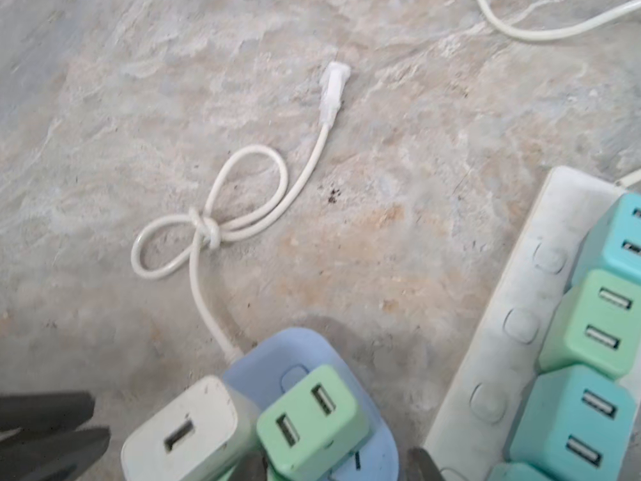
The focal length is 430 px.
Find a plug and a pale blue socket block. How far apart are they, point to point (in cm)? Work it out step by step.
Plug: at (183, 446), depth ~ 16.5 cm
Pale blue socket block: at (575, 417), depth ~ 16.2 cm
Gap in the image plane ~ 14.9 cm
Depth gap = 16.5 - 16.2 = 0.3 cm
Straight-line distance = sqrt(gap in the image plane**2 + depth gap**2) = sqrt(14.9**2 + 0.3**2) = 14.9 cm
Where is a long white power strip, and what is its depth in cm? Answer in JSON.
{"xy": [464, 441], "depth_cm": 20.5}
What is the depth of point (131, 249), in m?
0.313
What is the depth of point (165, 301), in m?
0.296
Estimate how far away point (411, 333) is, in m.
0.261
